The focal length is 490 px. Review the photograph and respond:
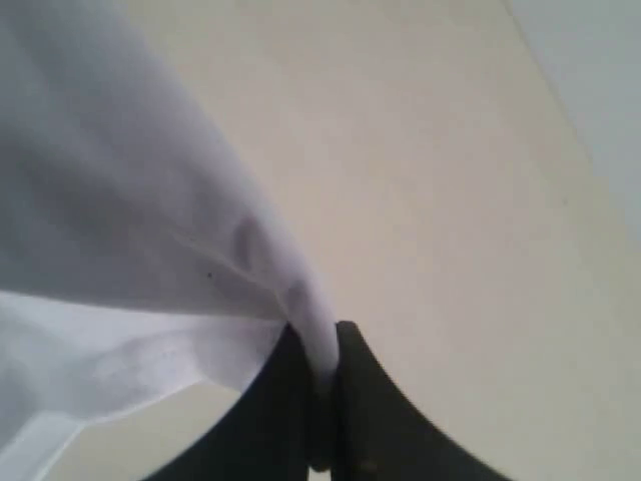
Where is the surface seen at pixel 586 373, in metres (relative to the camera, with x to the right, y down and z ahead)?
(0.164, 0.095, 0.305)

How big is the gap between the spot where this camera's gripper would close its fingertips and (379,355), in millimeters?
127

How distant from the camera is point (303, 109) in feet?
0.787

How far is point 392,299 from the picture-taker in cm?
24.7

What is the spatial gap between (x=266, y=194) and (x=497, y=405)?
17.0 centimetres

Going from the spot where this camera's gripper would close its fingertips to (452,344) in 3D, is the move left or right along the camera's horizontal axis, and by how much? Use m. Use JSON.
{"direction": "right", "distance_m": 0.070}

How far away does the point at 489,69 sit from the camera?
0.300m

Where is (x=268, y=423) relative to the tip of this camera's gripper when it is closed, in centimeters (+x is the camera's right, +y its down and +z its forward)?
(-0.7, -0.1, -4.6)

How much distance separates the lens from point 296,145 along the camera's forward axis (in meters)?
0.234

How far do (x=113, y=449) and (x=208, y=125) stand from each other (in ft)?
0.423

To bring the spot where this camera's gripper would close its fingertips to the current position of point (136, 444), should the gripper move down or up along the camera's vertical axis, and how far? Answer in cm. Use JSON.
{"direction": "down", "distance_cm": 5.0}

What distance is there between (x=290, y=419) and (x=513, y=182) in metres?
0.257

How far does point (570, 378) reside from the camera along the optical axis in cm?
29.8

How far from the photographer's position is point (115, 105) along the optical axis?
0.191m

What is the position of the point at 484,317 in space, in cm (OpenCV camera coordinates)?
(9.1, 5.4, 27.3)

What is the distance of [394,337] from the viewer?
0.244 meters

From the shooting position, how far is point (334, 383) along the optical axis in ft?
0.305

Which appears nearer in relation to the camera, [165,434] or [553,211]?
[165,434]

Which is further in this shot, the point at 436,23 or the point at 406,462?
the point at 436,23

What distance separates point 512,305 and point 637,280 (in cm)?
11.9

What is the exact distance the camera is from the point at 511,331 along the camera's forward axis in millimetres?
280

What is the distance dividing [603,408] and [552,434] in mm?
49

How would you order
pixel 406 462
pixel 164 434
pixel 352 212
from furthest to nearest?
pixel 352 212, pixel 164 434, pixel 406 462

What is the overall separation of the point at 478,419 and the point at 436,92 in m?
0.179

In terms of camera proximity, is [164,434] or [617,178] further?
[617,178]

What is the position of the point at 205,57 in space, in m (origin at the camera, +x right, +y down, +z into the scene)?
(-0.051, -0.072, 0.222)

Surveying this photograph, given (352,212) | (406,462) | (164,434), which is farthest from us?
(352,212)
